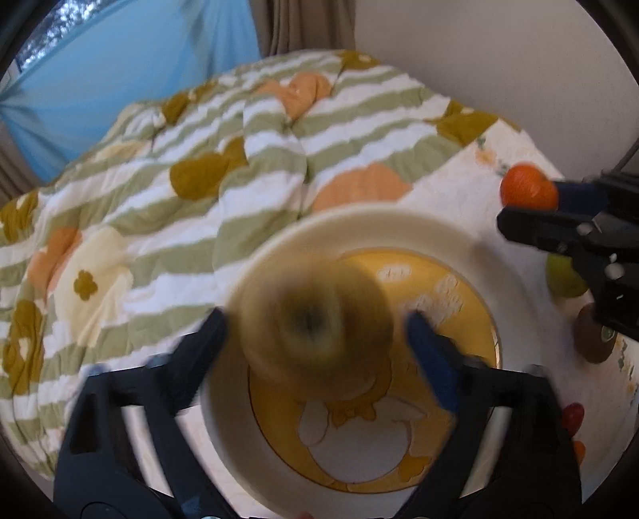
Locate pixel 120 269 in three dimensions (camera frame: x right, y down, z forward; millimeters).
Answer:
(-403, 51, 381)

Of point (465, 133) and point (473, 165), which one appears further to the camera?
point (465, 133)

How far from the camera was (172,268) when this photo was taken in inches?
14.54

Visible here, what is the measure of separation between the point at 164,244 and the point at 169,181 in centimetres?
12.8

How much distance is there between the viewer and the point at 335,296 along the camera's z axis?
7.8 centimetres

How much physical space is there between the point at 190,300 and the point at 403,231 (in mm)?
318

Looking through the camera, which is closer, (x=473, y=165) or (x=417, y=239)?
(x=417, y=239)

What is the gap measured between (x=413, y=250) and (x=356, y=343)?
100 mm

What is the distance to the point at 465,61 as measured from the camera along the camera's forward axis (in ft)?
1.772

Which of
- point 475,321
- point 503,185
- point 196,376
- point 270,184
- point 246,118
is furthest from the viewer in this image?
point 246,118

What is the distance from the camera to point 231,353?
0.120 metres

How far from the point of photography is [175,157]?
53.6 centimetres

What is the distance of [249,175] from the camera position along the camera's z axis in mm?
384

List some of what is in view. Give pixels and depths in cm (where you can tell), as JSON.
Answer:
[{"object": "brown kiwi", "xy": [590, 339]}, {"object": "green fruit", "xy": [563, 279]}, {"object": "large yellow-green round fruit", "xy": [315, 319], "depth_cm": 7.6}, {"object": "mandarin", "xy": [526, 189], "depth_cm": 8.4}, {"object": "small red fruit", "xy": [573, 417]}]

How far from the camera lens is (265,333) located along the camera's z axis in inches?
2.97

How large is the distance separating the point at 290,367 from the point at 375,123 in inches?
22.85

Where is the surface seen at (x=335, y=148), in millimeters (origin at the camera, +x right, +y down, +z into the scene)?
(38, -207, 502)

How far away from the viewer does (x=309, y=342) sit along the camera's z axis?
7.4cm
